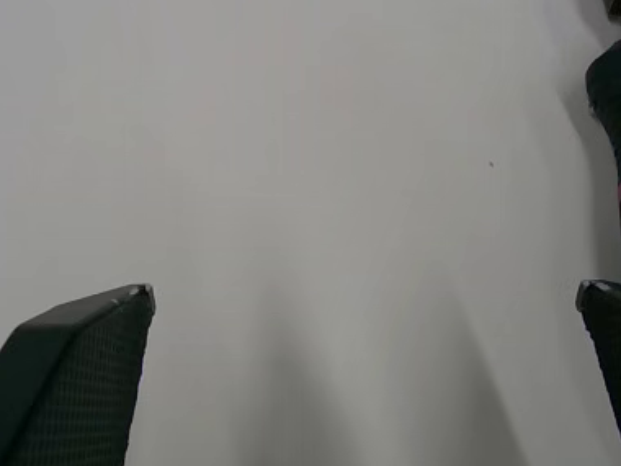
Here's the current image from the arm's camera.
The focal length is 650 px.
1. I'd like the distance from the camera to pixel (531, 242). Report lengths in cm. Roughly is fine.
15 cm.
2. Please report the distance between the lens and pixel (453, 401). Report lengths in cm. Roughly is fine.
14 cm.
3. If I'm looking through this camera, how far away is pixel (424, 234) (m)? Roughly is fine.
0.16 m.
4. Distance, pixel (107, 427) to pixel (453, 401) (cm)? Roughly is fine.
8 cm.
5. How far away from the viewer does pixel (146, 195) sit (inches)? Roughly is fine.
7 in.
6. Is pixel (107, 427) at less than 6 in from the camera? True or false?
True.
